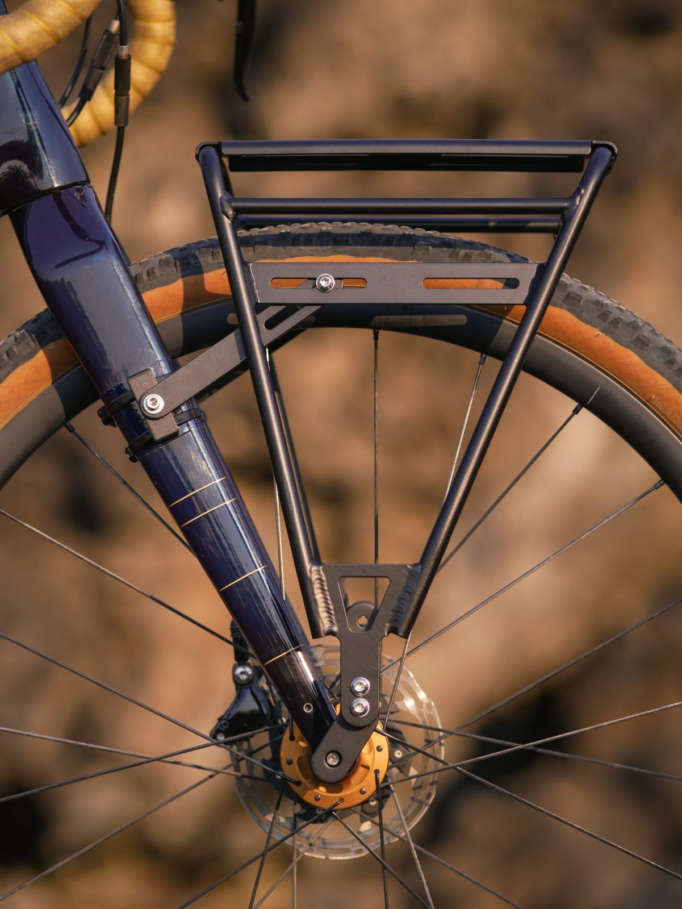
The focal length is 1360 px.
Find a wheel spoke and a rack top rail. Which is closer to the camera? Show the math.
Wheel spoke: pixel (375, 462), depth ~ 91.1 cm
Rack top rail: pixel (410, 154), depth ~ 80.8 cm
Comparison: 80.8 < 91.1
Closer to the camera: rack top rail
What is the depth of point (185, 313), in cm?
88.3
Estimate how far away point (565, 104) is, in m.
1.224
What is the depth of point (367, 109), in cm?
123.8
